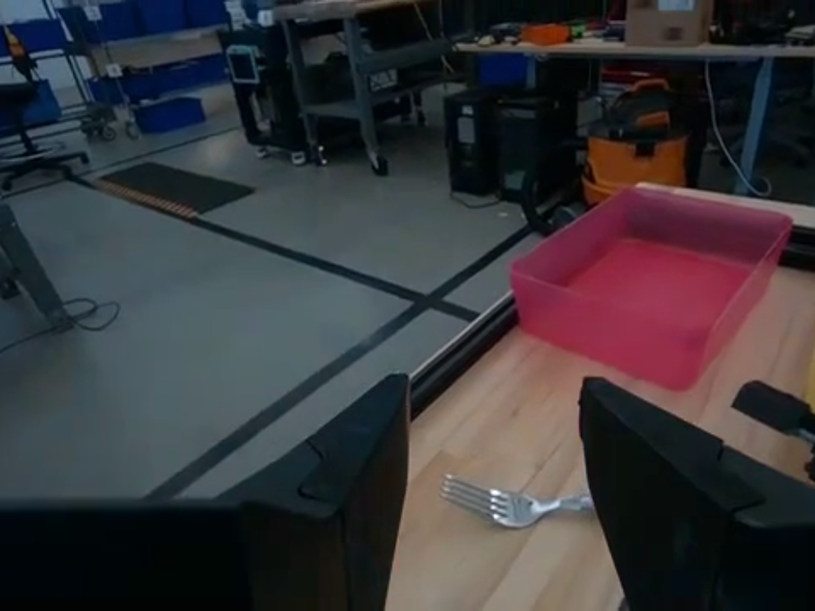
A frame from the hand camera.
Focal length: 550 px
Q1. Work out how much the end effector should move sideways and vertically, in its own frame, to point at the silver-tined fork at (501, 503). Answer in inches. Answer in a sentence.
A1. The in-plane displacement from the gripper axis to the silver-tined fork at (501, 503) amounts to 0.8 in right and 7.6 in down.

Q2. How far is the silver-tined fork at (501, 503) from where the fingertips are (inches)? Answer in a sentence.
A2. The distance separating the silver-tined fork at (501, 503) from the fingertips is 11.1 in.

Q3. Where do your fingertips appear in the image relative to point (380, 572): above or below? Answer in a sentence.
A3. In the image, the fingertips are above point (380, 572).

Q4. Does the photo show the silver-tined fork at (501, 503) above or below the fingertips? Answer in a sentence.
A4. The silver-tined fork at (501, 503) appears below the fingertips in the photo.

